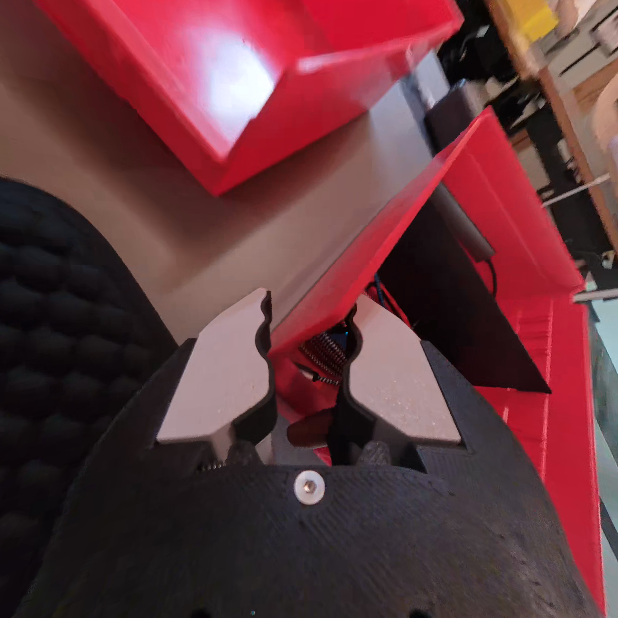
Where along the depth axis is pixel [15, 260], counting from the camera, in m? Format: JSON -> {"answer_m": 0.106}
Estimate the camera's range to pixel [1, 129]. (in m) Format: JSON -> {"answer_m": 0.127}
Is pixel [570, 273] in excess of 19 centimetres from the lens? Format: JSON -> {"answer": true}
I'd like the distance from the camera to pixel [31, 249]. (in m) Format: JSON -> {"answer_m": 0.110}
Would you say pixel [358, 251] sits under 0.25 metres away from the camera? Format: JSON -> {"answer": true}
